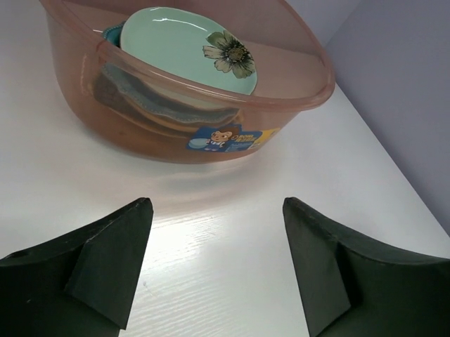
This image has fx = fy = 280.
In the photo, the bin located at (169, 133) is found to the left of the gripper.
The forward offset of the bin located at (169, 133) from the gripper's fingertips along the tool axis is 6.3 in.
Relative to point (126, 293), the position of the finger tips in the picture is higher.
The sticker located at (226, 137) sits 8.3 in from the gripper's fingertips.
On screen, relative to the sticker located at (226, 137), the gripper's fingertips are lower.
